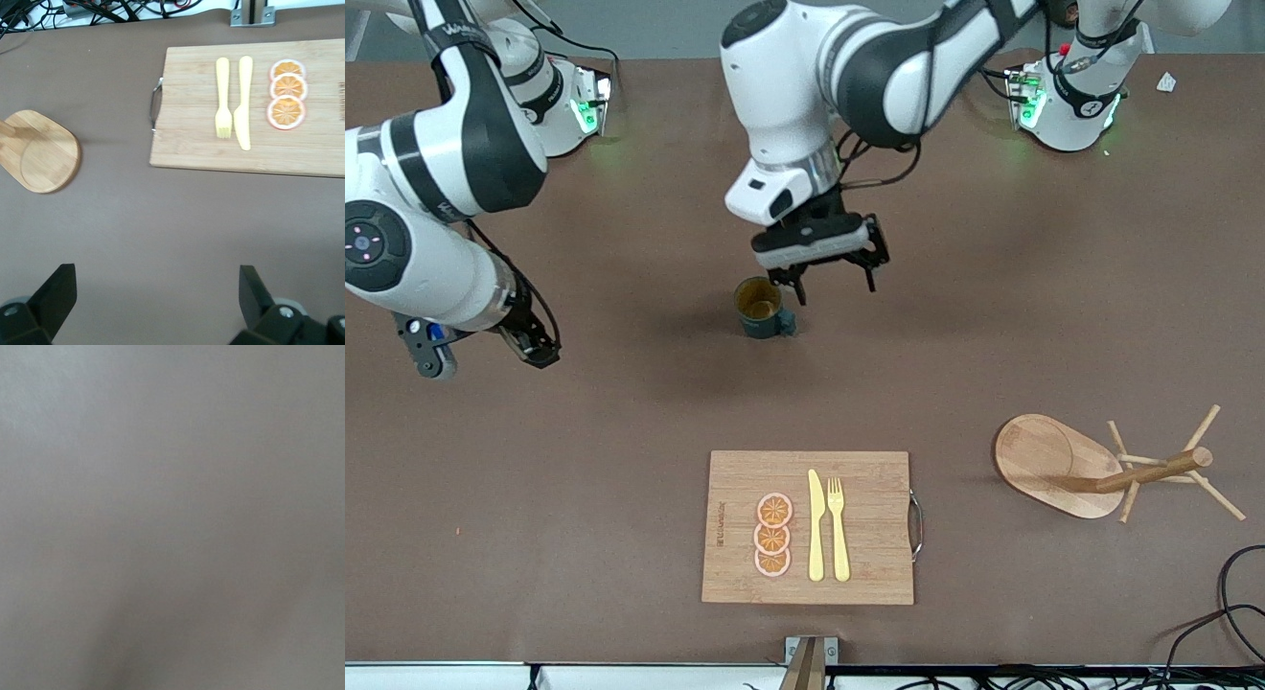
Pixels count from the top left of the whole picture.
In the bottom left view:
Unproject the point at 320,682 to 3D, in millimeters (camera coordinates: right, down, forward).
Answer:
(177, 198, 504)

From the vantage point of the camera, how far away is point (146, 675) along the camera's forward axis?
1.451 ft

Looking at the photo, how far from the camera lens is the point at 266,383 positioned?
442mm

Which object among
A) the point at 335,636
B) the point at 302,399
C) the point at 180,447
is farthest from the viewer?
the point at 335,636

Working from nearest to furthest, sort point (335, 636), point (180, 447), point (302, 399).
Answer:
point (180, 447), point (302, 399), point (335, 636)

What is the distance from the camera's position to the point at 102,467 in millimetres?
407

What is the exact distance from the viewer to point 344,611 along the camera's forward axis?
50.1 cm

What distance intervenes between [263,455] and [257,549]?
0.100m

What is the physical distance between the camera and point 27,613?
40.1cm

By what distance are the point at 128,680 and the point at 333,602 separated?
25.1cm

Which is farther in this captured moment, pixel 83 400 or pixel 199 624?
pixel 199 624

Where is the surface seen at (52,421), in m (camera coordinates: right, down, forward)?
(-0.110, -0.088, 0.389)

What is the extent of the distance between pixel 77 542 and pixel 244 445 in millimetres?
195

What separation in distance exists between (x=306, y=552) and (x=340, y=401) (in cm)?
16.4

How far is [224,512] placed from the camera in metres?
0.446

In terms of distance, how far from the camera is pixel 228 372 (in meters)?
0.431

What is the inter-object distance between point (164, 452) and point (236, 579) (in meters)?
0.156

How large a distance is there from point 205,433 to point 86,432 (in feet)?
0.387

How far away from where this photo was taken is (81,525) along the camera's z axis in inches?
16.01

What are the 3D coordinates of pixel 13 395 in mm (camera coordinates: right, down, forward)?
(-141, -109, 378)

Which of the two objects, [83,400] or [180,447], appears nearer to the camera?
[83,400]

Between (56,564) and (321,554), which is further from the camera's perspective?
(321,554)

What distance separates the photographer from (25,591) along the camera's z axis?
0.399 meters
